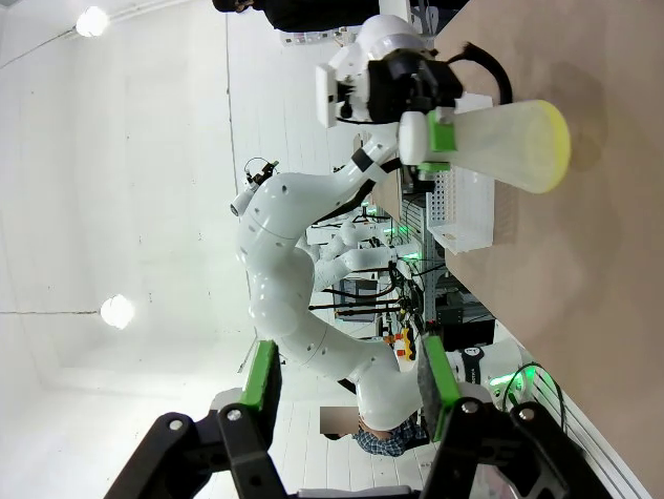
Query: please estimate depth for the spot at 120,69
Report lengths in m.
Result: 3.946m
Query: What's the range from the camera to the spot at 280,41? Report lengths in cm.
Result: 407.8cm
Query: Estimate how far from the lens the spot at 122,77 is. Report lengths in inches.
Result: 156.3in
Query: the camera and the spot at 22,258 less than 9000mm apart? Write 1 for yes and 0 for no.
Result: 1
